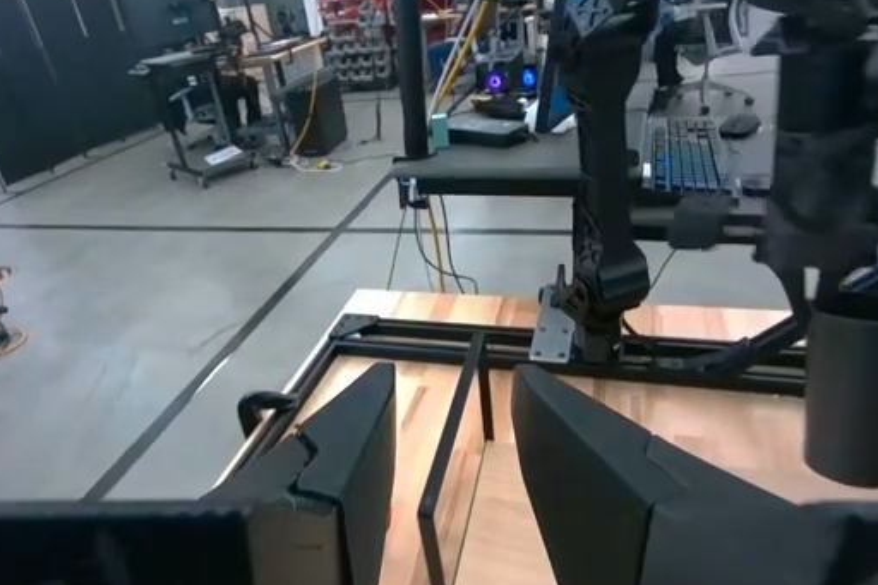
what's the forward distance to the black cup at (x=873, y=333) from the fingertips along the approach axis
=> About 22.3 centimetres.
Camera view: the black cup at (x=873, y=333) left or right of the gripper?
=> Right.
